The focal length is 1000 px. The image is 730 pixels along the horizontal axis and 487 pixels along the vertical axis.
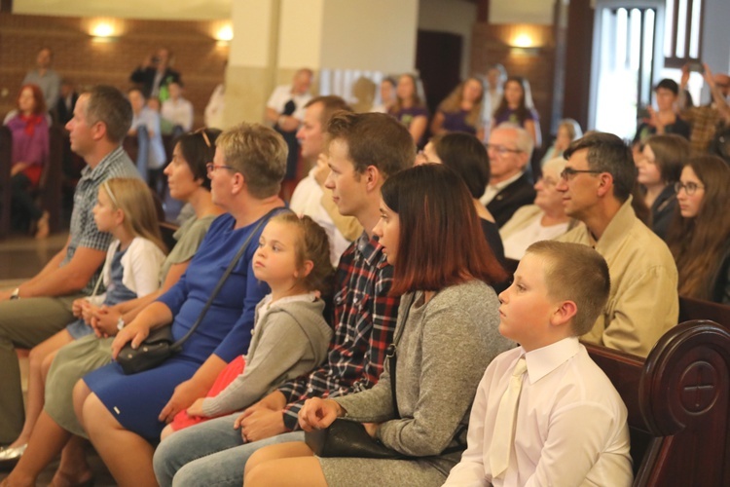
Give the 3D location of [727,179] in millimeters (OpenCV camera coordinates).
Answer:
(1415, -249, 3918)

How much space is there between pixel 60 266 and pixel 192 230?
865 millimetres

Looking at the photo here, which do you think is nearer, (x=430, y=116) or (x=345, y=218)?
(x=345, y=218)

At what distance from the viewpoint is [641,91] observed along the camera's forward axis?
13.1 metres

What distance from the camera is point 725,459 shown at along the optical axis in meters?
2.18

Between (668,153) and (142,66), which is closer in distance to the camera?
(668,153)

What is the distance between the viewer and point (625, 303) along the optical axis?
3.01 m

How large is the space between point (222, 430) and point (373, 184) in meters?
0.85

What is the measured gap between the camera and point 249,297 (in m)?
3.38

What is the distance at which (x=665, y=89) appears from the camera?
794cm

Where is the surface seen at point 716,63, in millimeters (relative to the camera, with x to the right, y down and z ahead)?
(4008, -2046, 11438)

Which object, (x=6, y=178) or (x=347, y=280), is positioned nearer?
(x=347, y=280)

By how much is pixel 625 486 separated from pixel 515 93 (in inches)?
292

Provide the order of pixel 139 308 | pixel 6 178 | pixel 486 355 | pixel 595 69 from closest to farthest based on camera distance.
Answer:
pixel 486 355 → pixel 139 308 → pixel 6 178 → pixel 595 69

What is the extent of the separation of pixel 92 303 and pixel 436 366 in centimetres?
223

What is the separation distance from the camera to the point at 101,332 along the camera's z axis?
3855mm

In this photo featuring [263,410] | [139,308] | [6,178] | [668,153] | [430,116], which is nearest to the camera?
[263,410]

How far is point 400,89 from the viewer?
9.41 metres

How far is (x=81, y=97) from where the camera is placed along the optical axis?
14.3 feet

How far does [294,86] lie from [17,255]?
10.8 ft

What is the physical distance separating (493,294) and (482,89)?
7072 millimetres

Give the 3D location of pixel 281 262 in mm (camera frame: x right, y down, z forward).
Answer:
(-256, 58, 3090)

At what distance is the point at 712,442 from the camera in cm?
214
